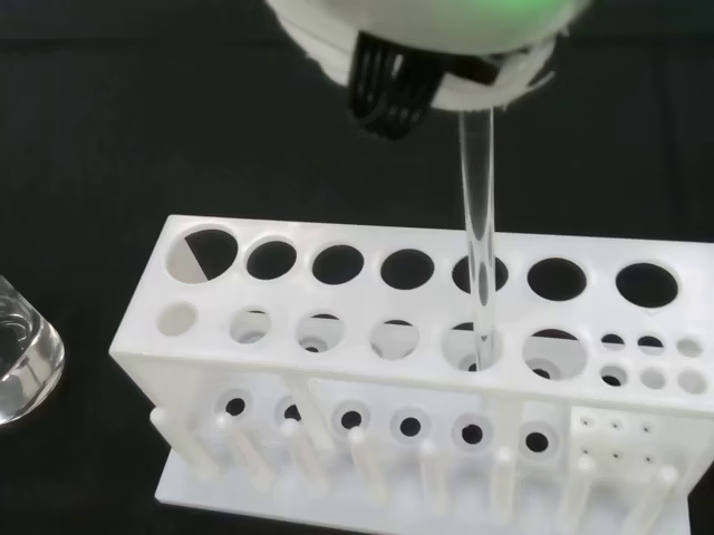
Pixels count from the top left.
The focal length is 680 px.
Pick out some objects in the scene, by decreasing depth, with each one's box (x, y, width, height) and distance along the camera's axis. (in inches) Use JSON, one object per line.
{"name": "glass beaker", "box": [0, 276, 65, 149], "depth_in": 13.8}
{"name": "white test tube rack", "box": [110, 216, 604, 319], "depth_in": 10.0}

